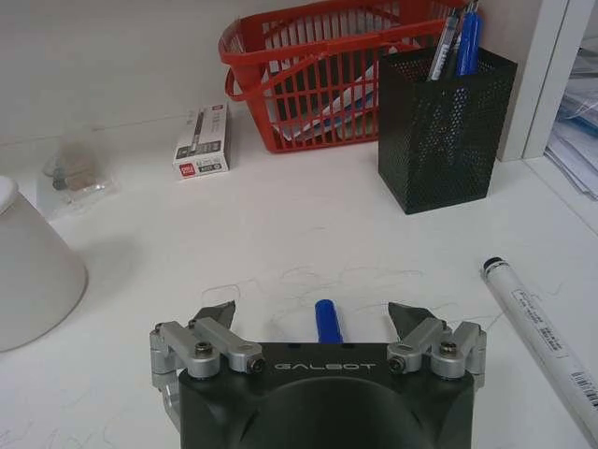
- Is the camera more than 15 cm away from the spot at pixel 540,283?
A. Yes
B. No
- A
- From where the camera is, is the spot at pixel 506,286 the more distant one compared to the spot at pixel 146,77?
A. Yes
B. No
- B
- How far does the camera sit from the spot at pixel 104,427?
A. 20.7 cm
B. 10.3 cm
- A
